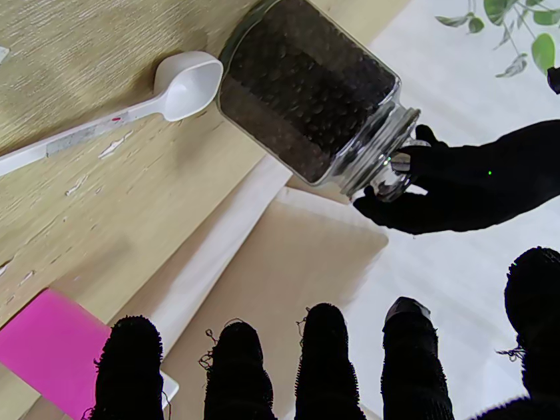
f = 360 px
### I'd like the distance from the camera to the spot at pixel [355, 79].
Approx. 25.9 cm.

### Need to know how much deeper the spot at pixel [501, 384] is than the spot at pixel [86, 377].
Approx. 27.5 cm.

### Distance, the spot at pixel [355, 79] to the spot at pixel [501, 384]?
Approx. 58.9 cm.

